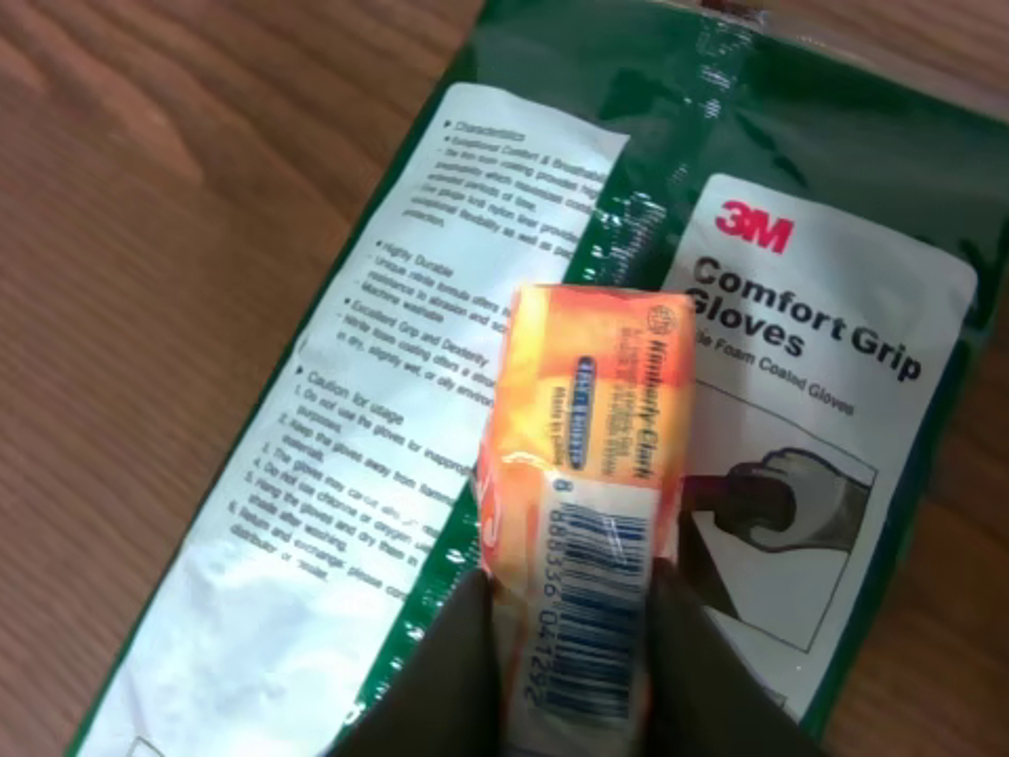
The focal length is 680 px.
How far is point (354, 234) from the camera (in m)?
0.17
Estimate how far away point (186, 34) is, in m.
0.19
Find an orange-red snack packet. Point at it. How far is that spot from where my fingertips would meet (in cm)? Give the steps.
Where the fingertips would meet: at (553, 626), depth ≈ 9.5 cm
Orange-red snack packet: at (587, 430), depth ≈ 8.9 cm
Ahead = object depth - fingertip depth = 8.9 - 9.5 = -0.6 cm
Right of the fingertips ≈ 0.4 cm
Down from the fingertips ≈ -2.8 cm
Total distance = √(ahead² + right² + down²) = √((-0.6)² + 0.4² + (-2.8)²) = 2.9 cm
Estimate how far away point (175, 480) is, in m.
0.16
